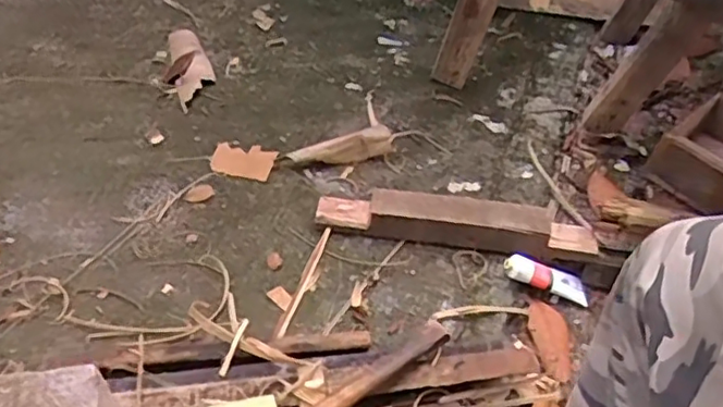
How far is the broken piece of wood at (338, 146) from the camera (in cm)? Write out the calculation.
Edges: (293, 163), (392, 134)
Physical size ≈ 16.7 cm
Size in the image = √((392 - 293)² + (163 - 134)²) = 103 px
Focal length ≈ 660 px
Depth = focal length · physical size / size in the image = 660 · 16.7 / 103 = 107.0 cm
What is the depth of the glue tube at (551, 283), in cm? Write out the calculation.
Edges: (503, 262), (587, 295)
Physical size ≈ 12.8 cm
Size in the image = √((587 - 503)² + (295 - 262)²) = 90 px
Depth = focal length · physical size / size in the image = 660 · 12.8 / 90 = 93.9 cm
